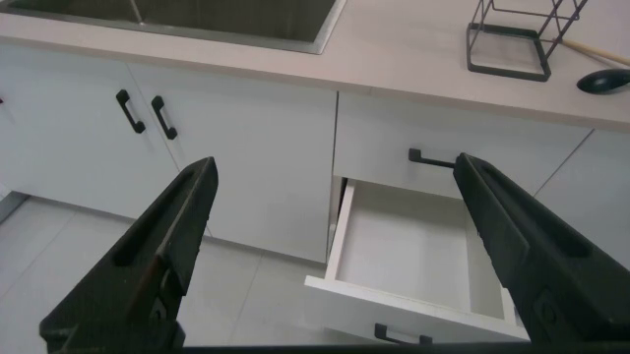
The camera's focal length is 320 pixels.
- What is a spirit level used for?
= It is used to check whether a surface is level or upright.
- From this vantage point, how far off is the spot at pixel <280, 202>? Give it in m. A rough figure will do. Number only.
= 0.83
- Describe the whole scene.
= A light countertop with part of a sink, a dark wire rack and a black rounded utensil runs across the top of the view. Below it are white cabinet doors and drawers with black handles, and a lower drawer is pulled open over a pale tiled floor. Two dark gripper fingers reach in from the bottom corners.
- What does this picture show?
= It shows a kitchen counter with white cabinets and an open, empty-looking drawer, seen between two dark gripper fingers.
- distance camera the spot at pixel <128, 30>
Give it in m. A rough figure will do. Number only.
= 0.60
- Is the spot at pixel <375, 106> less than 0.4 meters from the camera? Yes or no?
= no
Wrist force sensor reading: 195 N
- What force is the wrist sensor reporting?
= 195 N
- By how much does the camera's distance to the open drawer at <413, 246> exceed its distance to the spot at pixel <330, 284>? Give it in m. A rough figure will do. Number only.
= 0.24
